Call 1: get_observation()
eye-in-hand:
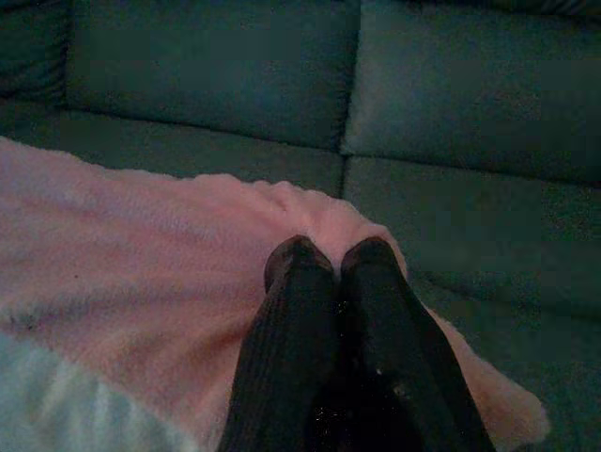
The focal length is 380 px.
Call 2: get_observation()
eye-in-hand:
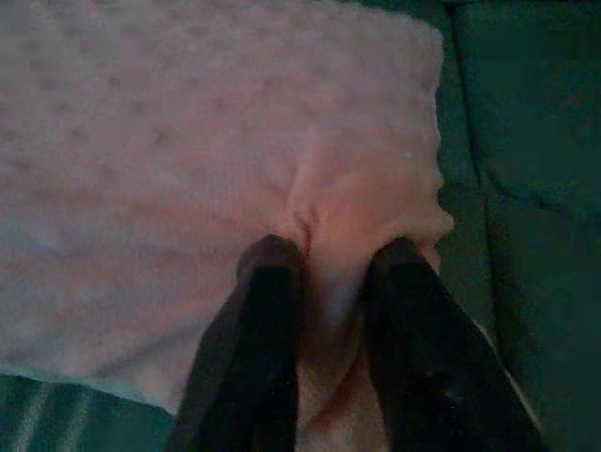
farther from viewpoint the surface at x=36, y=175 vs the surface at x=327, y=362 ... surface at x=36, y=175
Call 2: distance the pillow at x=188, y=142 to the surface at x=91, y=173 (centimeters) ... 3.2
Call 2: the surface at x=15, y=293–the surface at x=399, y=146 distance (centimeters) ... 11.8
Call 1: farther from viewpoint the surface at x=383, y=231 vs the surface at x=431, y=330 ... surface at x=383, y=231
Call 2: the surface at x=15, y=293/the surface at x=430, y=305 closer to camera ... surface at x=430, y=305
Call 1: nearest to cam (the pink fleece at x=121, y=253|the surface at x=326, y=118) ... pink fleece at x=121, y=253
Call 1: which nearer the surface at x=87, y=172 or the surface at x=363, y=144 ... surface at x=87, y=172
